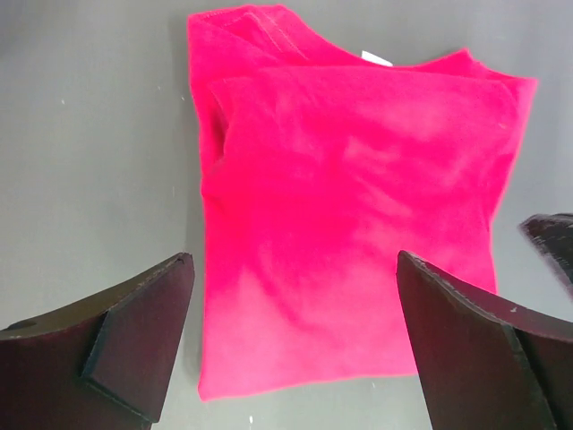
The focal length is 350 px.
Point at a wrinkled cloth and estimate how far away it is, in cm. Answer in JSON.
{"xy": [343, 161], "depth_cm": 21.0}
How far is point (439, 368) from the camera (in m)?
0.104
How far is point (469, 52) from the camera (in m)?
0.272
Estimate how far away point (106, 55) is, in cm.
19.6
